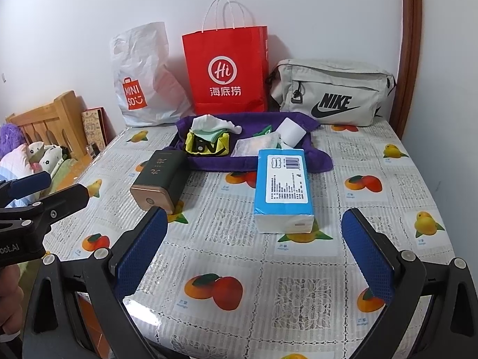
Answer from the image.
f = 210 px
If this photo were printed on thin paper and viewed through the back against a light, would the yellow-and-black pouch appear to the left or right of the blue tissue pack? Right.
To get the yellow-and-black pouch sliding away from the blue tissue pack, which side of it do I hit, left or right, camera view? Right.
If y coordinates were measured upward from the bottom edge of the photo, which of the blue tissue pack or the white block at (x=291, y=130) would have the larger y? The white block.
